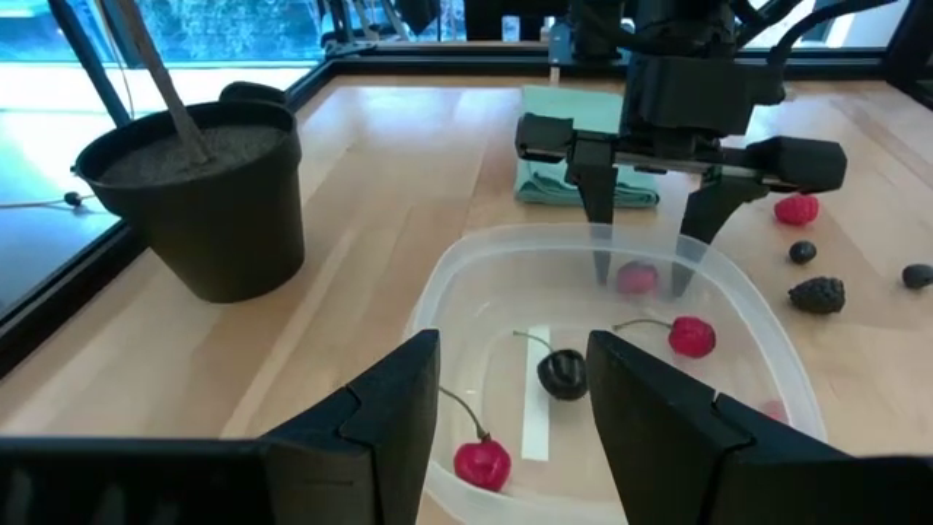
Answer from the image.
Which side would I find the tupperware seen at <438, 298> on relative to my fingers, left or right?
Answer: Left!
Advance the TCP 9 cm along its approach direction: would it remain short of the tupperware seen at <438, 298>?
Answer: yes
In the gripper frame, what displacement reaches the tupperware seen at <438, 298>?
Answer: 2.7 cm left / 4.1 cm down / 12.3 cm forward
